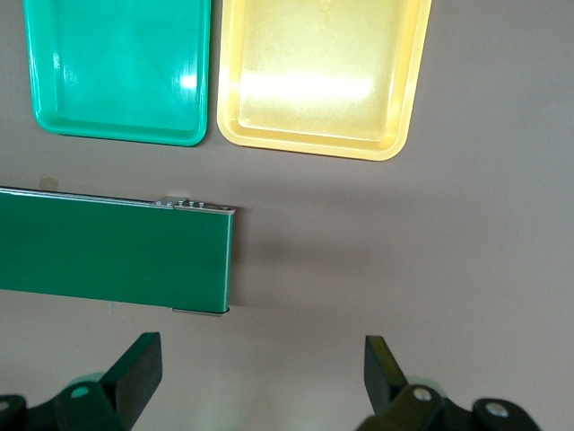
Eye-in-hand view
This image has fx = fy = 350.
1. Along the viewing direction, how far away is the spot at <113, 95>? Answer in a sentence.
The camera's distance to the spot at <113, 95> comes out to 20.0 inches.
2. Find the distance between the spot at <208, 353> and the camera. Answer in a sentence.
In this image, the depth of the spot at <208, 353> is roughly 23.9 inches.
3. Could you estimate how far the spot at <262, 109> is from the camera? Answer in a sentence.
Looking through the camera, the spot at <262, 109> is about 19.9 inches away.
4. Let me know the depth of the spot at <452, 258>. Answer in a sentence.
The range from the camera to the spot at <452, 258> is 21.5 inches.
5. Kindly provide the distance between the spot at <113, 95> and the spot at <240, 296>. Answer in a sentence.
The spot at <240, 296> lies at a distance from the spot at <113, 95> of about 14.4 inches.
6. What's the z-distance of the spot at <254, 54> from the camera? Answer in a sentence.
The camera's distance to the spot at <254, 54> comes out to 19.2 inches.
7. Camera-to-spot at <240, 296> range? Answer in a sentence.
From where the picture was taken, the spot at <240, 296> is about 22.7 inches away.
